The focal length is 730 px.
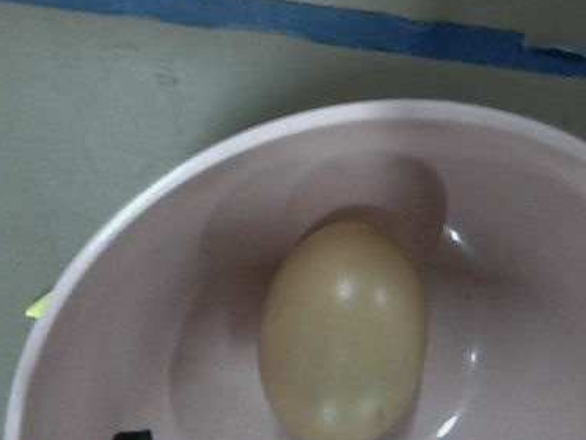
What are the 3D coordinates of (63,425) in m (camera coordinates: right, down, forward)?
(-0.047, 0.042, 0.154)

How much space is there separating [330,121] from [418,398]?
4.19 inches

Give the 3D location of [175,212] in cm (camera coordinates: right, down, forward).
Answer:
(-2.5, -0.2, 15.4)

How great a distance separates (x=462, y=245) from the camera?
0.192 m

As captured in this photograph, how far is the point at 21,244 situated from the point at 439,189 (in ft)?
0.379

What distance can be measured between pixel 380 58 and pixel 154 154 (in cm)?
6.7

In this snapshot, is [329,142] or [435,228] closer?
[329,142]

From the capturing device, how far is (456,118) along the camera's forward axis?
0.128m

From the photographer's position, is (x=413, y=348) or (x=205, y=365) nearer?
(x=413, y=348)

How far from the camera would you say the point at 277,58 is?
0.193m

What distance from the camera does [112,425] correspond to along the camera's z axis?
17.2 cm

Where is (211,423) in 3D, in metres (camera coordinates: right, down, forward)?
(-0.022, 0.054, 0.199)

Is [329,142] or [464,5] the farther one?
[464,5]

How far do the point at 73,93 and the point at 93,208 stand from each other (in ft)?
0.104

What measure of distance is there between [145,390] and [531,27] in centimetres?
13.8

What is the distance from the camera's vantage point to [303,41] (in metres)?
0.192

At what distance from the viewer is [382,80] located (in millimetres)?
195

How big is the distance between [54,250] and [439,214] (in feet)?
0.349

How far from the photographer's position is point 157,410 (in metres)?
0.188

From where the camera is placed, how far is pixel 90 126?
0.648ft

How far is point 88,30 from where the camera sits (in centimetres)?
19.1
